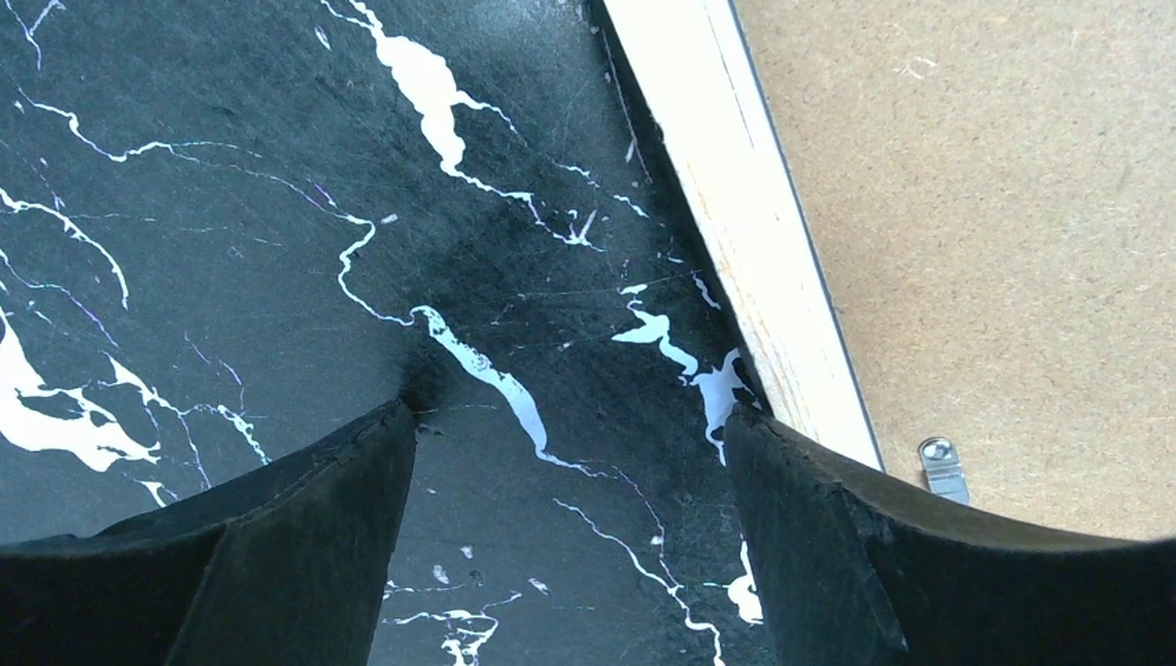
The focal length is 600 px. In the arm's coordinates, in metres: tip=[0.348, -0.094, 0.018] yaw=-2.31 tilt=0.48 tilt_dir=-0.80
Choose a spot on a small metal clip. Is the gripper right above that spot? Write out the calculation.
Small metal clip: pixel (936, 450)
Spot straight below the gripper: (567, 408)
Error right in the picture: about 0.097 m
Error up in the picture: about -0.013 m
Picture right, in the arm's axes = (cos(yaw), sin(yaw)) = (cos(-2.31), sin(-2.31)) = (-0.674, -0.739)
Picture up, in the arm's axes = (-sin(yaw), cos(yaw)) = (0.739, -0.674)
Move = error right * picture right + error up * picture up = 0.097 * (-0.674, -0.739) + (-0.013) * (0.739, -0.674) = (-0.075, -0.063) m
Goal = tip + move = (0.348, -0.094) + (-0.075, -0.063) = (0.273, -0.157) m
Distance to move = sqrt((-0.075)^2 + (-0.063)^2) = 0.098 m
Lined up (within 0.02 m)? 0.098 >= 0.02, so no
